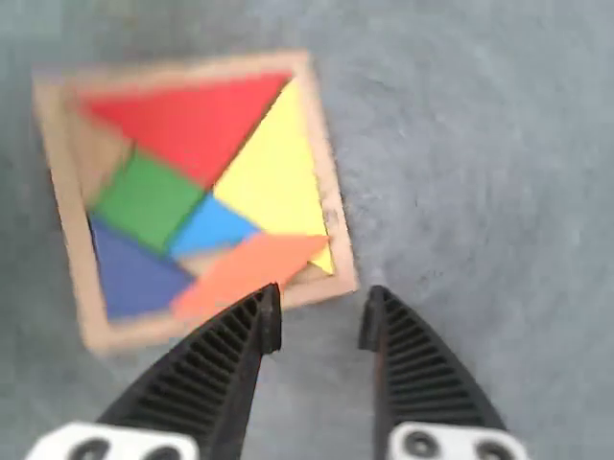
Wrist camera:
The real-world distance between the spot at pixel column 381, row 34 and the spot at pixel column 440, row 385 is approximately 19 centimetres.
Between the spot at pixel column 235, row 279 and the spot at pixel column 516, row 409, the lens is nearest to the spot at pixel column 235, row 279.
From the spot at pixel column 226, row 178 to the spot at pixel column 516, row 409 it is 20 centimetres.
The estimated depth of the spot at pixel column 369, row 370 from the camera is 22 centimetres.
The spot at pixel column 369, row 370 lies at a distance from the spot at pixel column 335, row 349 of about 2 centimetres.
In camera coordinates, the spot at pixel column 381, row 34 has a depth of 23 centimetres.
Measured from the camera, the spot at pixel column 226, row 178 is 19 centimetres away.
